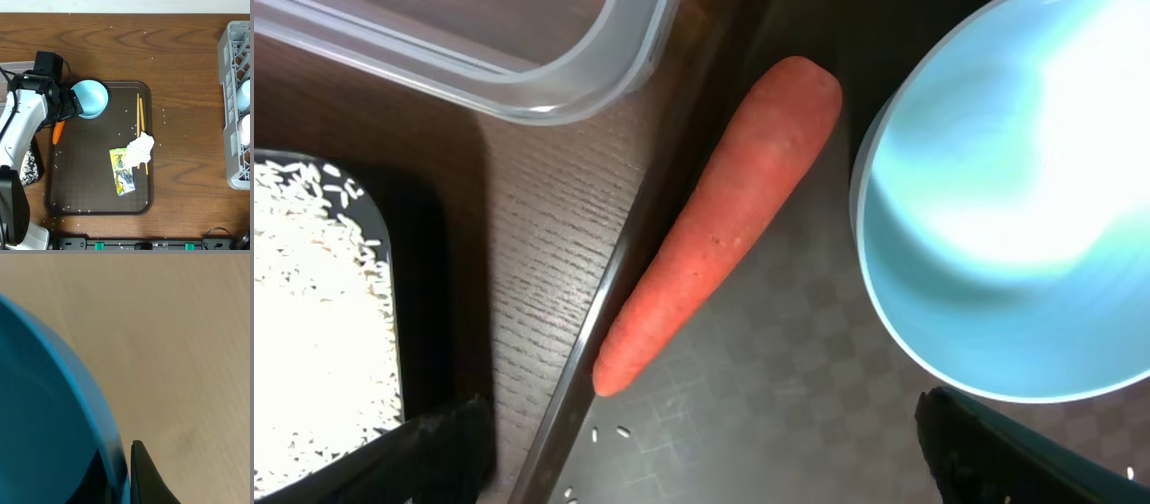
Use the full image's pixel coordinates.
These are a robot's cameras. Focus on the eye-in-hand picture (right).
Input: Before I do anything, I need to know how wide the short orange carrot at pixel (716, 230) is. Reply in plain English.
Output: The width across the short orange carrot at pixel (716, 230) works out to 2.5 cm.
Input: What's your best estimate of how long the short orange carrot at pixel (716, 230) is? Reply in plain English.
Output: The real-world length of the short orange carrot at pixel (716, 230) comes to approximately 13.5 cm.
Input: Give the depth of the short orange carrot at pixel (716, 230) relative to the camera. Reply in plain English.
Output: The short orange carrot at pixel (716, 230) appears at a camera distance of 14.6 cm.
